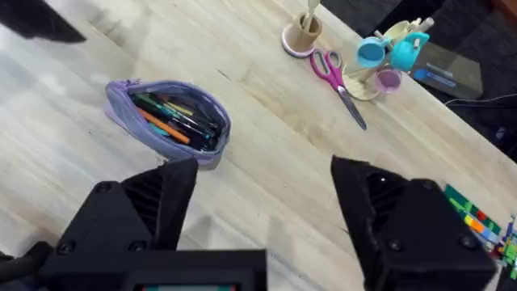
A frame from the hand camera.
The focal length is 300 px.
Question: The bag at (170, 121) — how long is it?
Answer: About 21.0 cm.

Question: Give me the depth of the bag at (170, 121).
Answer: About 51.0 cm.

